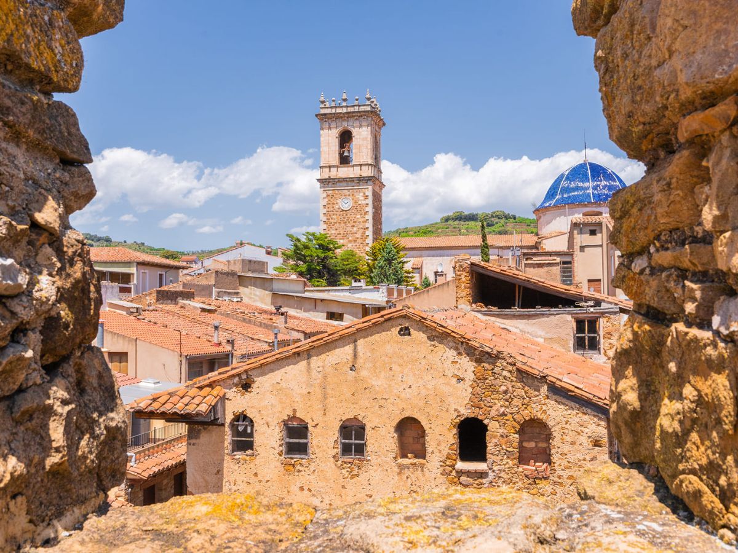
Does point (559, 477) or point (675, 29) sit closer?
point (675, 29)

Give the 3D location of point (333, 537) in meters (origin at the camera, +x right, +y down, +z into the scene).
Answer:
(-0.18, 1.33, 3.32)

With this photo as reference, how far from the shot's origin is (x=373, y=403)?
1195cm

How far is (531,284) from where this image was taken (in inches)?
606

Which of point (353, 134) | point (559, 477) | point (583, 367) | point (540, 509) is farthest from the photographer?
point (353, 134)

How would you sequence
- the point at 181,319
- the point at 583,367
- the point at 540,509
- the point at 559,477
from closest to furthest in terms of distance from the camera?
1. the point at 540,509
2. the point at 559,477
3. the point at 583,367
4. the point at 181,319

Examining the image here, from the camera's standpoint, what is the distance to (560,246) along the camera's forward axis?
4619 cm

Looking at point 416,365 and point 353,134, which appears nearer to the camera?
point 416,365

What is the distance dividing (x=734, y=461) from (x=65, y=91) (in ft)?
12.4

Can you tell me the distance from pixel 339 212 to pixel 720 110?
6382 cm

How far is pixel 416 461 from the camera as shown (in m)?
11.7

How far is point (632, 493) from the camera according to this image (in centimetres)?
338

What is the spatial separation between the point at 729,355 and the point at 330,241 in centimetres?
5562

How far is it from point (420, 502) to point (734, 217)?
218 cm

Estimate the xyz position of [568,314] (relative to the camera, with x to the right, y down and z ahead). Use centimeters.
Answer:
(461, 87, 1511)

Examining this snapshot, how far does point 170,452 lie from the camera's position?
59.8 feet

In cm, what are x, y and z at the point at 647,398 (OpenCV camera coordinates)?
(149, 65, 351)

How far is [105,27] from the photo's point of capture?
414 cm

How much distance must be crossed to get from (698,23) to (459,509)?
8.48 feet

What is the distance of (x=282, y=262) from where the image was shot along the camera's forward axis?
205 ft

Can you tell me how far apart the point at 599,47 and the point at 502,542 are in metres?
2.82

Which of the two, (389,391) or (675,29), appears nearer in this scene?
(675,29)

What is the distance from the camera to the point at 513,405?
37.3ft
